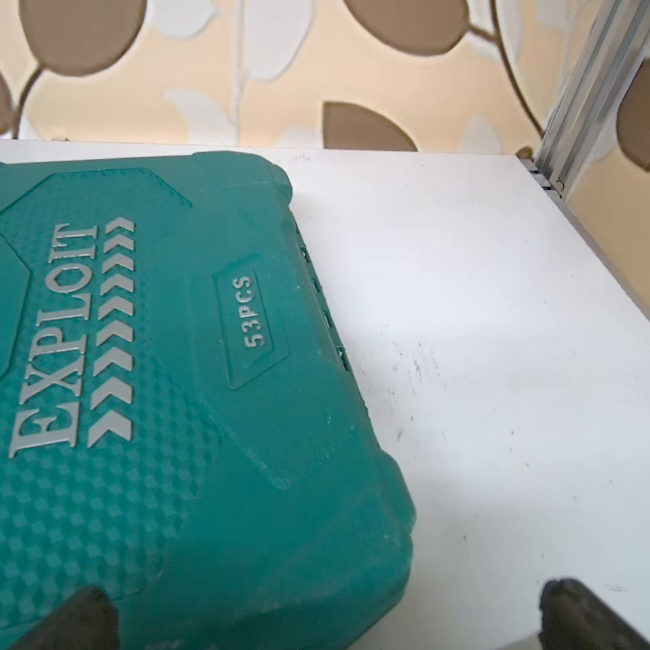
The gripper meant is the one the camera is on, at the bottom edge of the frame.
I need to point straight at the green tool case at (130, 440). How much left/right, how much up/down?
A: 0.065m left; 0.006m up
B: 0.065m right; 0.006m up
A
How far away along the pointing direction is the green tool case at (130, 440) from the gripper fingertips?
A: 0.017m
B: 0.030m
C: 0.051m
C
